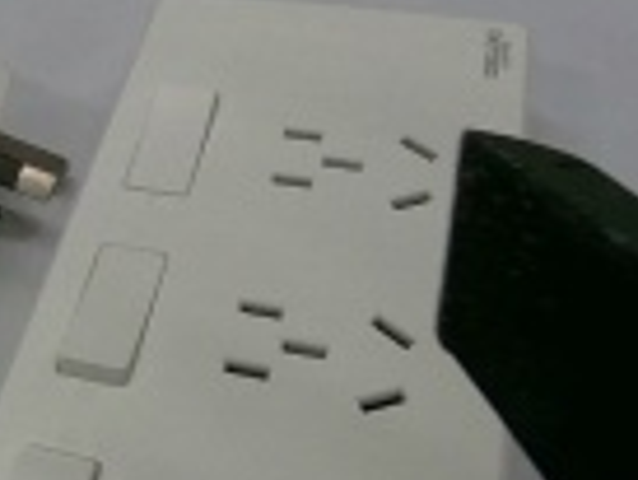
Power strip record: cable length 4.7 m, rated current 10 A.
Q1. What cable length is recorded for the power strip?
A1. 4.7 m

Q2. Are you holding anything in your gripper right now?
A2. Nothing visible

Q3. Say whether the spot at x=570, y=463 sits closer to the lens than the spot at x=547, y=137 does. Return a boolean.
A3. true

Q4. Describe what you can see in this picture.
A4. A white power strip with slotted outlets and rectangular switches lies on a pale surface, with a dark gripper finger on the right and part of a dark object with a metallic tip on the left.

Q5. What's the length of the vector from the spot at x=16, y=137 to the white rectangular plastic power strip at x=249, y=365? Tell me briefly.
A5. Looks like 0.101 metres.

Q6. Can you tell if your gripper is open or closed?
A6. Can't tell; only one finger is clearly visible

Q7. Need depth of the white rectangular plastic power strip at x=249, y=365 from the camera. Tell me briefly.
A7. 0.184 metres, roughly.

